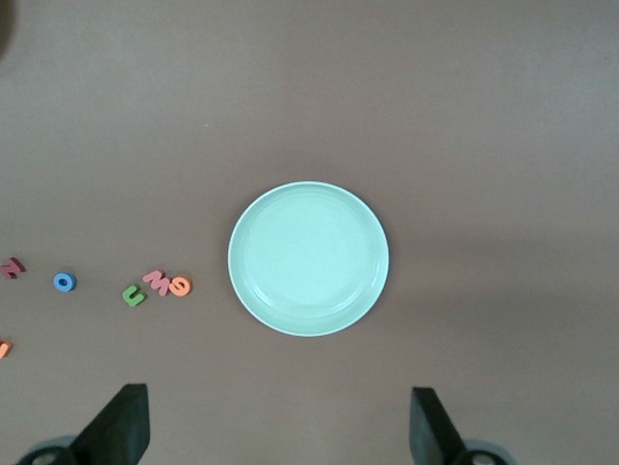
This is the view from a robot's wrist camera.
**Question:** distance camera the spot at pixel <20, 435>
[A] 6.3 centimetres
[B] 13.7 centimetres
[C] 29.6 centimetres
[D] 64.1 centimetres
**Answer:** D

**Question:** Calculate the distance from the spot at pixel <20, 435> to the spot at pixel <22, 135>.
[A] 42.9 centimetres
[B] 19.8 centimetres
**Answer:** A

**Question:** Please determine how far apart the spot at pixel <321, 14> and the spot at pixel <361, 307> are.
[A] 35.5 centimetres
[B] 23.1 centimetres
**Answer:** A

**Question:** Compute the depth of the spot at pixel <321, 14> in camera coordinates.
[A] 16.3 centimetres
[B] 9.2 centimetres
[C] 28.9 centimetres
[D] 51.1 centimetres
**Answer:** D

**Question:** What's the camera depth reading for the spot at pixel <427, 13>?
[A] 50.8 centimetres
[B] 26.9 centimetres
[C] 14.2 centimetres
**Answer:** A

**Question:** Could you work out the distance between the spot at pixel <187, 209> and the spot at pixel <427, 13>?
[A] 8.7 centimetres
[B] 36.9 centimetres
[C] 17.9 centimetres
[D] 4.2 centimetres
**Answer:** B

